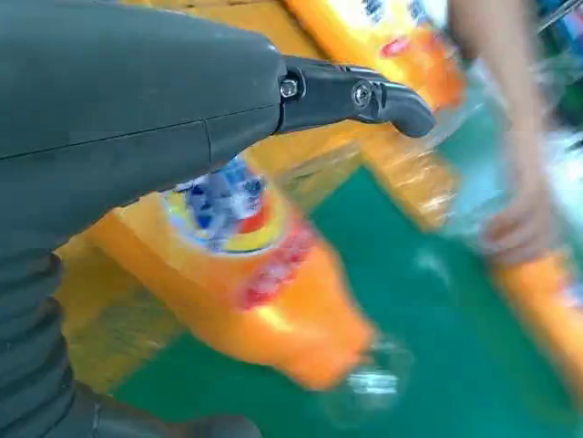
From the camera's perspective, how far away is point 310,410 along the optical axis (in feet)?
0.782

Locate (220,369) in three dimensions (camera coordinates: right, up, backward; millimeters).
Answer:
(-39, -84, -223)

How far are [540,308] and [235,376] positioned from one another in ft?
1.125

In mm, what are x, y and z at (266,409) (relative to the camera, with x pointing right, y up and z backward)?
(-14, -110, -225)

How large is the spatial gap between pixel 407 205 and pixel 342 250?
11.2 centimetres

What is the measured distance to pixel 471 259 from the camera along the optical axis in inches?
16.14

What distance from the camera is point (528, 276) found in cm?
38.8

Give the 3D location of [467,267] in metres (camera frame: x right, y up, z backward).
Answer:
(0.189, -0.052, -0.400)

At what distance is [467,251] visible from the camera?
0.415m

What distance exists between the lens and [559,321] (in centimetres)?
38.6

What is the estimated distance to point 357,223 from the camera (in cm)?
34.1

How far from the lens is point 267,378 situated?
0.235 metres

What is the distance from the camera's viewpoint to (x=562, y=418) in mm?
377

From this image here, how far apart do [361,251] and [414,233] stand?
0.271ft

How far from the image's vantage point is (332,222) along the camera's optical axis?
32.4 cm
